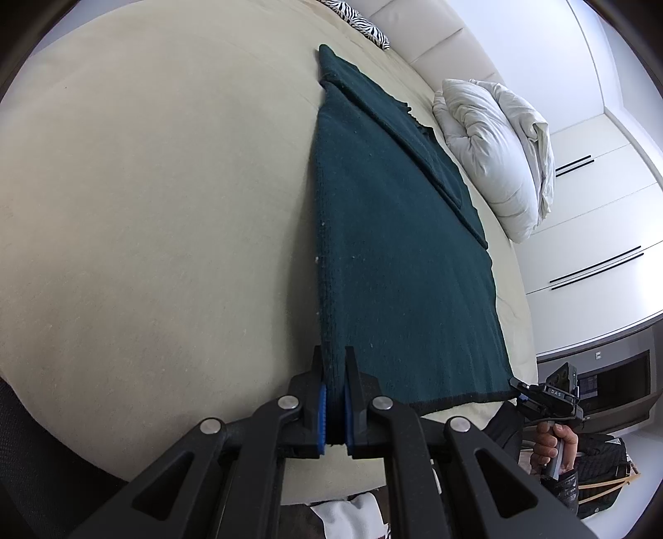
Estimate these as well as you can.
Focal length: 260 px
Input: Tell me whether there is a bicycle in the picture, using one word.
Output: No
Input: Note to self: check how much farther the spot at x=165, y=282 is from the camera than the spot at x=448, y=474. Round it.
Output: ~3 centimeters
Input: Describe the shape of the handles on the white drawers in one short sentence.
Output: The handles are long, thin, straight bars.
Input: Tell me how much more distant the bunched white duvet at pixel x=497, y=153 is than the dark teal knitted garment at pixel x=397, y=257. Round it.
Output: ~35 centimeters
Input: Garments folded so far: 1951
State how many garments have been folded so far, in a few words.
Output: 1951 garments
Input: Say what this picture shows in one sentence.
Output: A black gripper holds the edge of a dark teal cloth item lying on a beige-covered bed, while a hand at the right holds another gripping device.
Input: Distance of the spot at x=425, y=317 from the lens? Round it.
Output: ~20 centimeters
